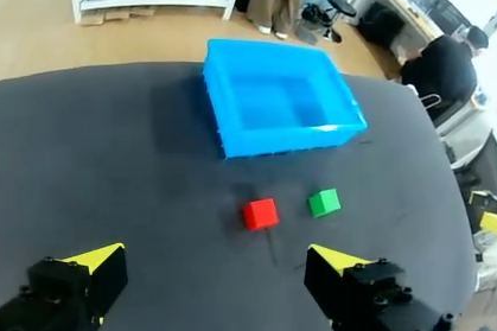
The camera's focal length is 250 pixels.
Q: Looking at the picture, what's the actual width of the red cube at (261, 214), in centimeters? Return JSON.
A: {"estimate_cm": 4.1}
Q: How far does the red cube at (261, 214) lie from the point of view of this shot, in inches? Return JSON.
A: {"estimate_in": 11.0}
